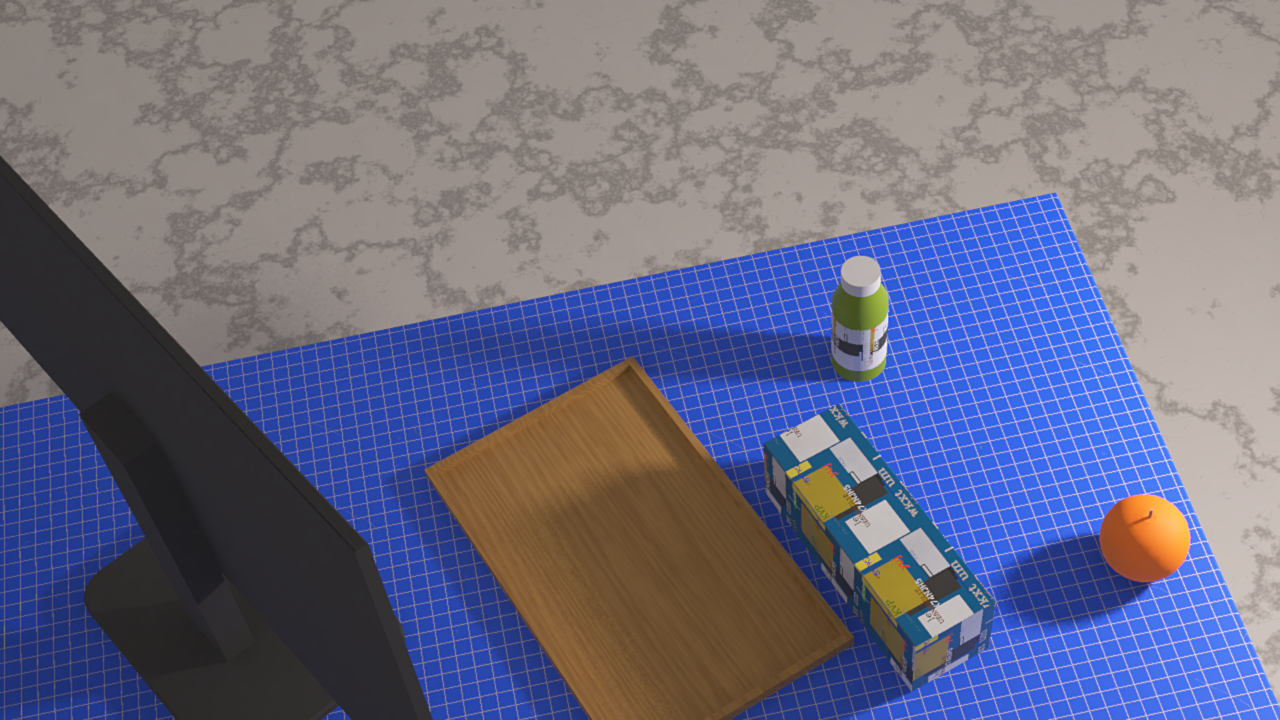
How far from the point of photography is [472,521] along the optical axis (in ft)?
5.003

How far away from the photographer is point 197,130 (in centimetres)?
270.9

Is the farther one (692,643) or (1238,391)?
(1238,391)

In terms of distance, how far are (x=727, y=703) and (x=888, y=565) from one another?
15.4 cm

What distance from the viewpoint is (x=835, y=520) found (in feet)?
4.666

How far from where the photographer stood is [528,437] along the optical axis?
156.7 centimetres

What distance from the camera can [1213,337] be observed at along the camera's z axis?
237.5 centimetres

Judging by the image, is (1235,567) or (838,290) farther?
(1235,567)

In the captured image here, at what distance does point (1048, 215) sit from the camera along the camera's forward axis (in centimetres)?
166.4

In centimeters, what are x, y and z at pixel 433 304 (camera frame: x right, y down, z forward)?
(-26.3, -7.1, 249.7)

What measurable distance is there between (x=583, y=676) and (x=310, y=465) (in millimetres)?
298

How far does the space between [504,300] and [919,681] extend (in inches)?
46.74

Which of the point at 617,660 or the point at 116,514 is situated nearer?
the point at 617,660

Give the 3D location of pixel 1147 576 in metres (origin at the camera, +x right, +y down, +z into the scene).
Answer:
(0.368, 0.157, 1.422)

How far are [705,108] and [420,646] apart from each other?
1.341 meters

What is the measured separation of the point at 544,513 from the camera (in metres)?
1.524

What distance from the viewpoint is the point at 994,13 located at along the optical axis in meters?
2.724
